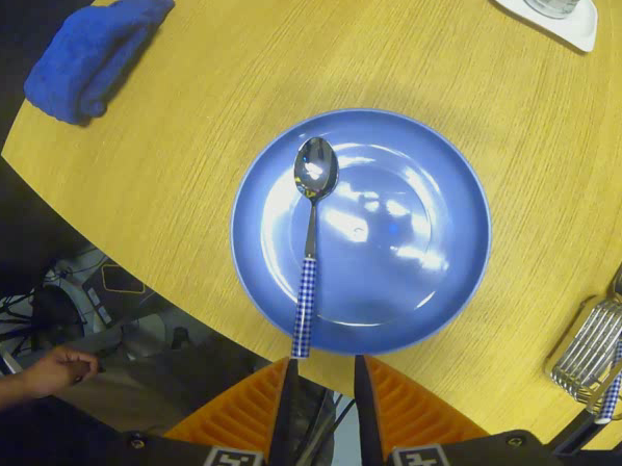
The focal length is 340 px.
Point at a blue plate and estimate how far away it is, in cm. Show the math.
Location: (403, 214)
Opposite edges: (231, 231), (490, 231)
Size in pixels = 490 - 231 = 259 px
Physical size ~ 20.2 cm
Distance from the camera = focal length * physical size / size in pixels = 340 * 20.2 / 259 = 26.5 cm
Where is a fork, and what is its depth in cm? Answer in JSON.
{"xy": [620, 282], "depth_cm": 23.7}
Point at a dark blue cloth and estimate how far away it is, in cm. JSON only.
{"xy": [98, 43], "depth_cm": 23.4}
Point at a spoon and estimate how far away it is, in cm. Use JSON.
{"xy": [315, 160], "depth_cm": 26.1}
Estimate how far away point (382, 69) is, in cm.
27.7
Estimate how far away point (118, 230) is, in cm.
31.1
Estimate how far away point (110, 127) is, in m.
0.32
